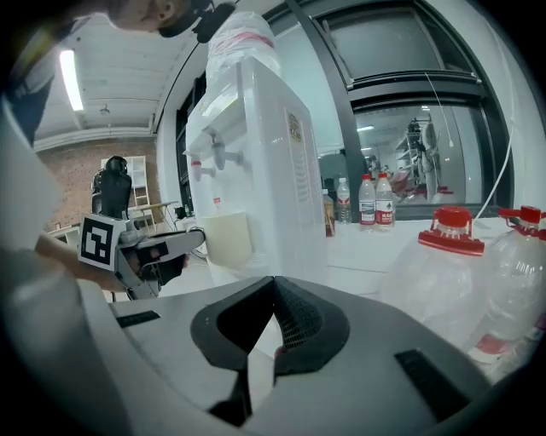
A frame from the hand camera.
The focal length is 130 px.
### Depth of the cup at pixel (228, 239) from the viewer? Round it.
around 21 centimetres

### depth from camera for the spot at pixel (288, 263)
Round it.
around 22 centimetres

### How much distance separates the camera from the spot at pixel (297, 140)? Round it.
around 26 centimetres

